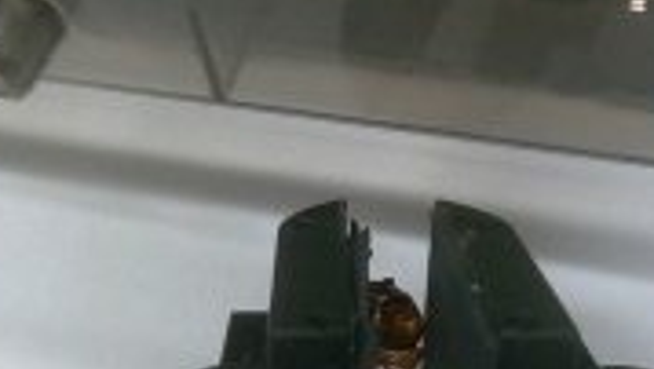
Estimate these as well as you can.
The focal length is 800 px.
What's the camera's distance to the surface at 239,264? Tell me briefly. Around 172 mm.
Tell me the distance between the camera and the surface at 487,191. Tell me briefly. Its depth is about 179 mm.
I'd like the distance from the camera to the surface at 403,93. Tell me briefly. It's 97 mm away.
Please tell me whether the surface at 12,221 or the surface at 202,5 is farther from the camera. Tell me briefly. Looks like the surface at 12,221.
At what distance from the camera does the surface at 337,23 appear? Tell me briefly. Roughly 88 mm from the viewpoint.
